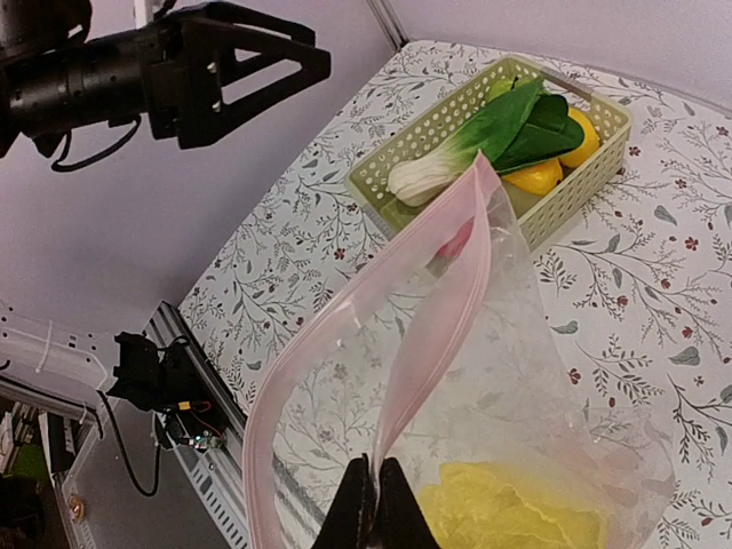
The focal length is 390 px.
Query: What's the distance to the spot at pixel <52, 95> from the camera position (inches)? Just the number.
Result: 6.3
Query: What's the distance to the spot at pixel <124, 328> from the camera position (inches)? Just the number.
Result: 25.0
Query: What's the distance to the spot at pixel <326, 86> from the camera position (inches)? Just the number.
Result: 28.0
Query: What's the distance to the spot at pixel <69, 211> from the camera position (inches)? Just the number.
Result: 19.2
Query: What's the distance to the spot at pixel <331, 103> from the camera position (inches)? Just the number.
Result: 29.0
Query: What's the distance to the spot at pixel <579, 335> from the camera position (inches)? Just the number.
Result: 13.5
